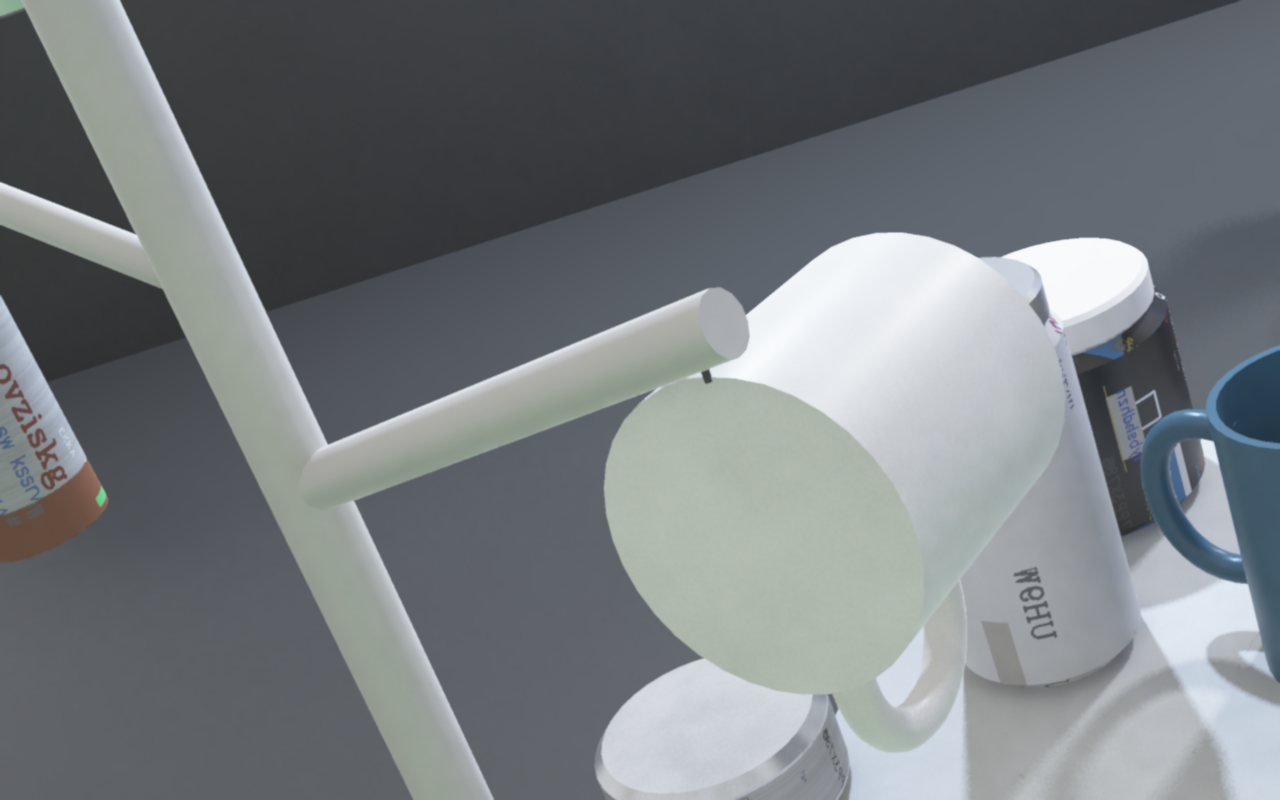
If I'm looking through this camera, how far away is the can @ (x=721, y=742)? Tell me briefly. -> About 23.9 in from the camera.
Less than 47 in from the camera: is that where the mug @ (x=1243, y=481) is? -> yes
Check if point (x=777, y=608) is closer to camera than point (x=733, y=682). -> yes
Need depth of point (x=856, y=262) from the camera. Tell me briefly. -> I'd say 15.0 in.
Guess how far point (x=79, y=595) is from the lens. Tell me briefly. -> 39.5 in from the camera.
